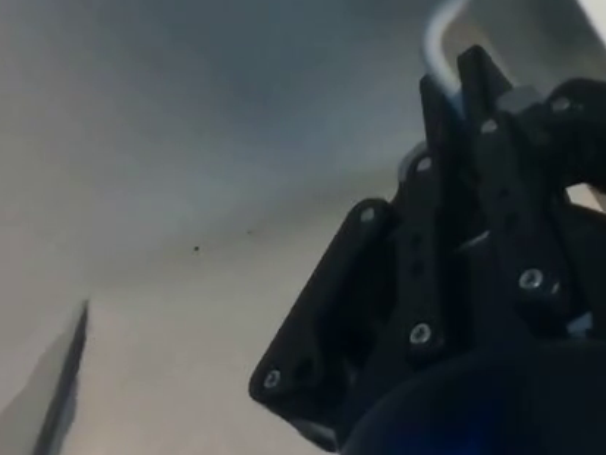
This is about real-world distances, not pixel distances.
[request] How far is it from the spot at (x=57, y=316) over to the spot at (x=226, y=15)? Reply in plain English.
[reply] The distance separating the spot at (x=57, y=316) and the spot at (x=226, y=15) is roughly 19.9 cm.
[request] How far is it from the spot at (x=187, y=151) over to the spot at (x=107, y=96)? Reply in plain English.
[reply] The distance separating the spot at (x=187, y=151) and the spot at (x=107, y=96) is roughly 5.3 cm.
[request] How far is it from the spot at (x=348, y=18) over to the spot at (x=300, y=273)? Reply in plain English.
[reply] The distance separating the spot at (x=348, y=18) and the spot at (x=300, y=273) is roughly 16.0 cm.
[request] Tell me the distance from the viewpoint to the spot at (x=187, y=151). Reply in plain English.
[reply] Along the camera's viewing axis, the spot at (x=187, y=151) is 51.7 cm out.
